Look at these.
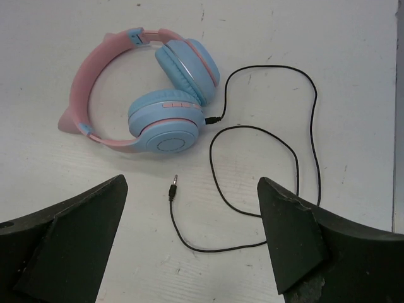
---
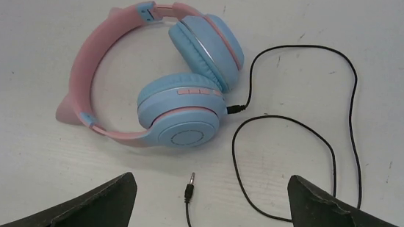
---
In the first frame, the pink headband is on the left.
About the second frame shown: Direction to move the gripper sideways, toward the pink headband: left.
